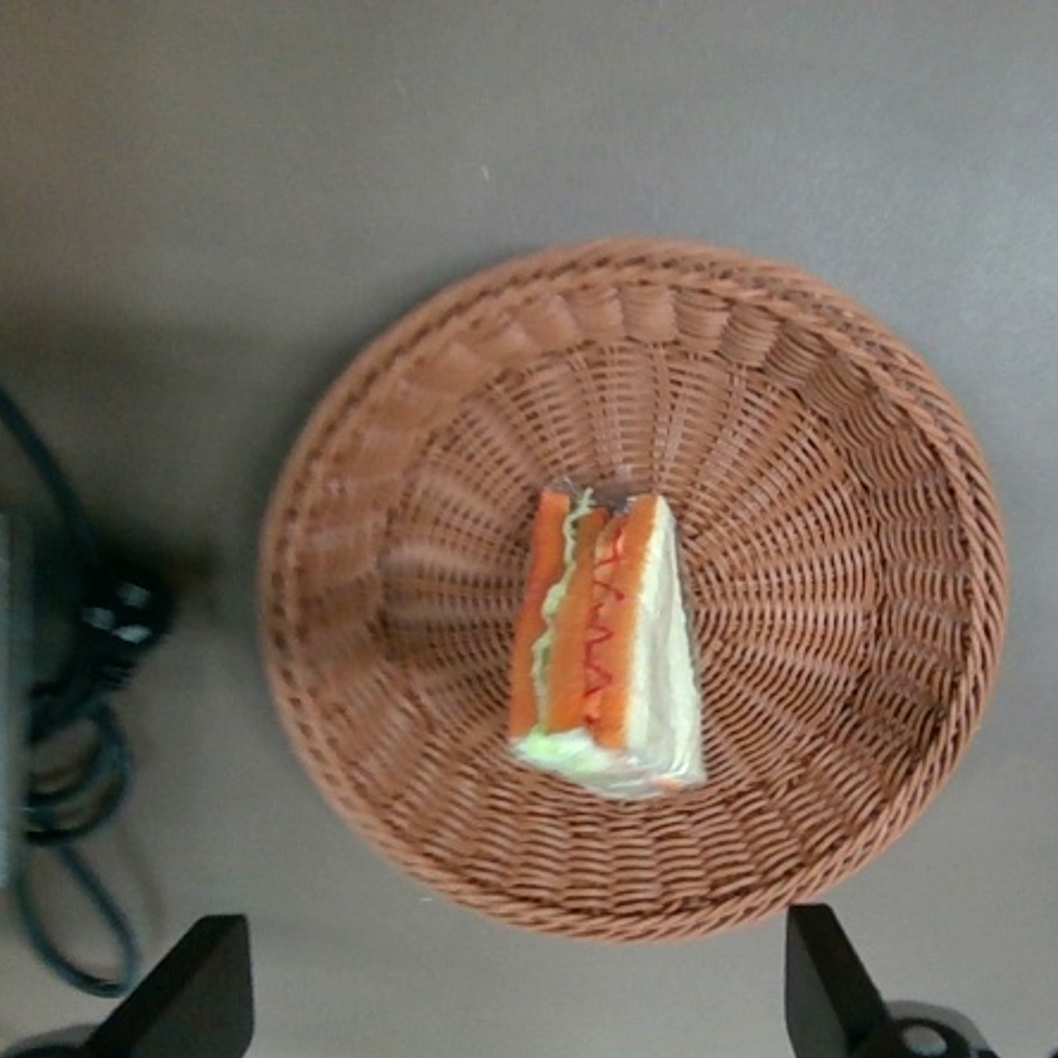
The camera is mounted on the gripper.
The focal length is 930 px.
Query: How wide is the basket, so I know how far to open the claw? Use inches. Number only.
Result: 11.3
